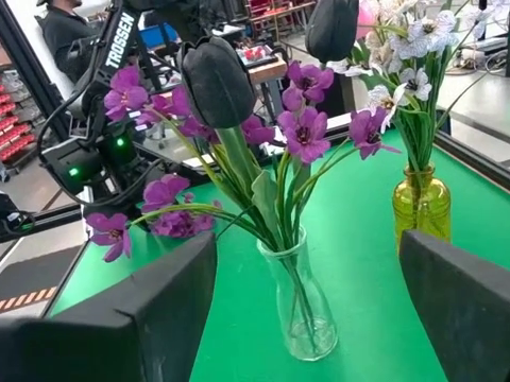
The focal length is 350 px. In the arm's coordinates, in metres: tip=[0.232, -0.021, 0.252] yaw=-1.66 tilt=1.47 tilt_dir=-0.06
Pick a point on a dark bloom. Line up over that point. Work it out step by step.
Dark bloom: pixel (216, 81)
Spot straight below the gripper: below the picture
Error right in the picture ≈ -0.027 m
Error up in the picture ≈ 0.074 m
Picture right, in the arm's axes = (cos(yaw), sin(yaw)) = (cos(-1.66), sin(-1.66)) = (-0.089, -0.996)
Picture up, in the arm's axes = (-sin(yaw), cos(yaw)) = (0.996, -0.089)
Move = error right × picture right + error up × picture up = -0.027 × (-0.089, -0.996) + 0.074 × (0.996, -0.089) = (0.076, 0.020) m
New position = tip + move = (0.232, -0.021) + (0.076, 0.020) = (0.308, -0.001) m
Distance to move = √(0.076² + 0.020²) = 0.079 m
Lined up before the move (within 0.02 m)? 0.079 ≥ 0.02, so no
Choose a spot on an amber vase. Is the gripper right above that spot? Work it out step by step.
Amber vase: pixel (421, 195)
Spot straight below the gripper: below the picture
Error right in the picture ≈ 0.125 m
Error up in the picture ≈ 0.261 m
Picture right, in the arm's axes = (cos(yaw), sin(yaw)) = (cos(-1.66), sin(-1.66)) = (-0.089, -0.996)
Picture up, in the arm's axes = (-sin(yaw), cos(yaw)) = (0.996, -0.089)
Move = error right × picture right + error up × picture up = 0.125 × (-0.089, -0.996) + 0.261 × (0.996, -0.089) = (0.249, -0.148) m
New position = tip + move = (0.232, -0.021) + (0.249, -0.148) = (0.481, -0.169) m
Distance to move = √(0.249² + (-0.148)²) = 0.290 m
Lined up (within 0.02 m)? 0.290 ≥ 0.02, so no
